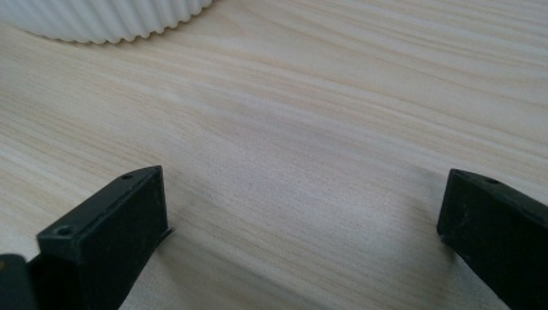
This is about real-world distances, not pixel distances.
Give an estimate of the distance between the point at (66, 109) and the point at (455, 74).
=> About 19.0 centimetres.
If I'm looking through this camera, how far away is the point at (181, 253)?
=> About 10.5 centimetres.
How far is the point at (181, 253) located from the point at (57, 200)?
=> About 6.0 centimetres.
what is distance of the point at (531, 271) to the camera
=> About 6.4 centimetres.
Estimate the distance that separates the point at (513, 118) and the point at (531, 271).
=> About 8.4 centimetres.
